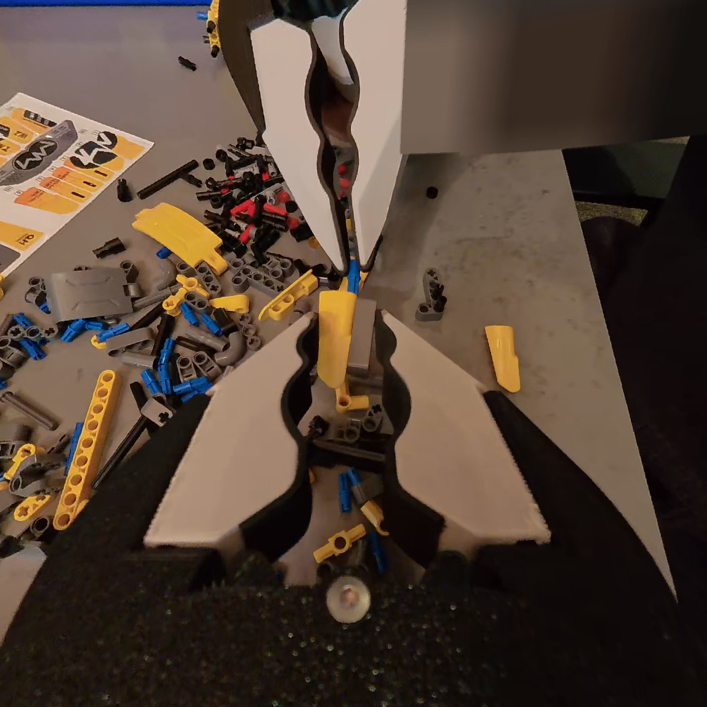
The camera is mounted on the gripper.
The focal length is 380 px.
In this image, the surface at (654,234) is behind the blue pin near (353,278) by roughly 105 mm.
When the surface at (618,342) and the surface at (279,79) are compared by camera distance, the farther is the surface at (618,342).
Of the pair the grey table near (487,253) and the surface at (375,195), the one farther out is the grey table near (487,253).
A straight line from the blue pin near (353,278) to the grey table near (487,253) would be 123 mm long.
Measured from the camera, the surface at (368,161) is 142 mm away.
